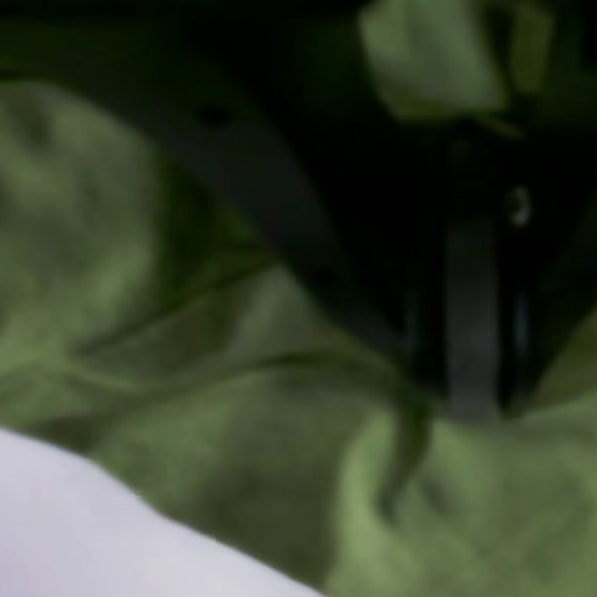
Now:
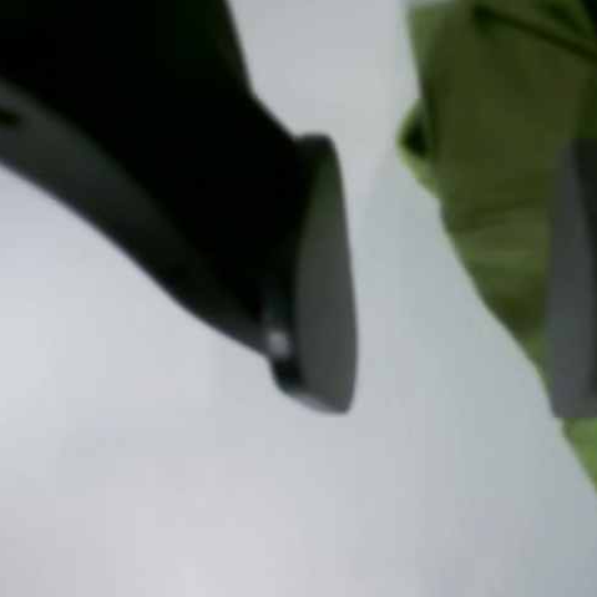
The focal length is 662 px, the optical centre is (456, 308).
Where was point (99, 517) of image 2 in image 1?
out of view
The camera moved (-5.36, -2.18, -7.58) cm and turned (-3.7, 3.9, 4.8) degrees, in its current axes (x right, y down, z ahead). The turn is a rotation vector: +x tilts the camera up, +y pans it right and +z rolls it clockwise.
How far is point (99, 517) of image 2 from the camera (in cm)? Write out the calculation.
Same point in image 1: out of view, so can't triangulate
Depth by eye ≈ 16.7 cm
